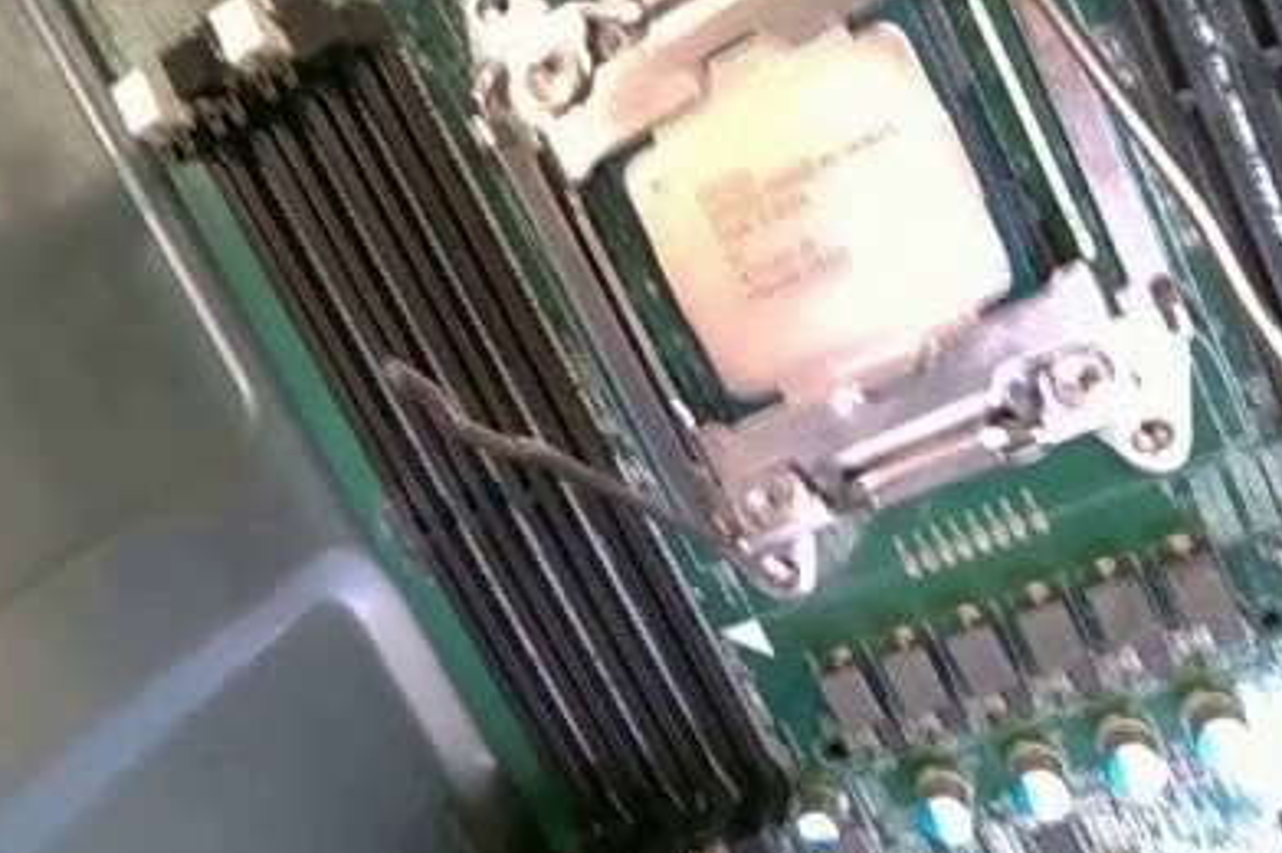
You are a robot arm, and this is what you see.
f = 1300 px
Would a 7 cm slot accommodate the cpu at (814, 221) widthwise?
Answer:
Yes.
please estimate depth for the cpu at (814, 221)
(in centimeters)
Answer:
17.4 cm.
